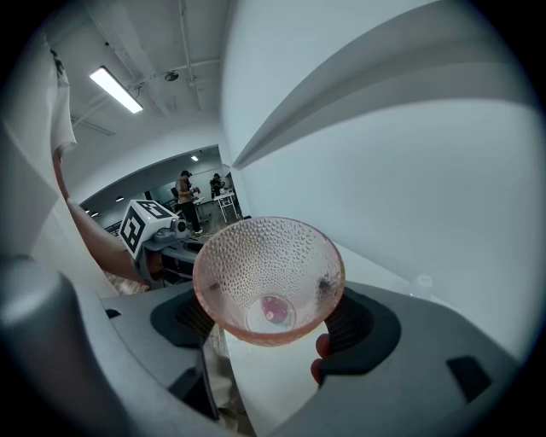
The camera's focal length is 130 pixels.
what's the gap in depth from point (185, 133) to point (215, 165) It's 2.67 meters deeper.
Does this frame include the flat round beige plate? no
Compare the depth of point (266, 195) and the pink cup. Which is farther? The farther one is point (266, 195).
